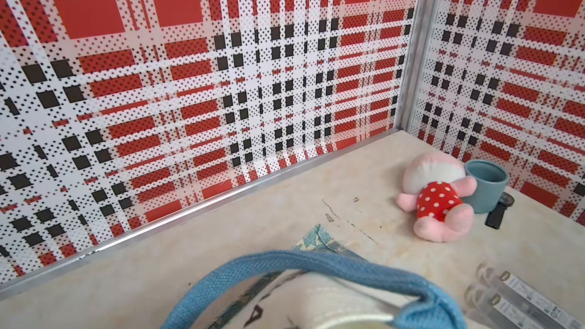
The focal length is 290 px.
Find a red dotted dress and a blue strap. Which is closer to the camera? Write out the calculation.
Red dotted dress: at (439, 197), depth ≈ 49.6 cm
Blue strap: at (448, 325), depth ≈ 10.2 cm
Depths: 10.2 < 49.6
Closer: blue strap
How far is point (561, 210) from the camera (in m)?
0.608
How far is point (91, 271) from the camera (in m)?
0.477
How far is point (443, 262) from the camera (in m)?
0.475
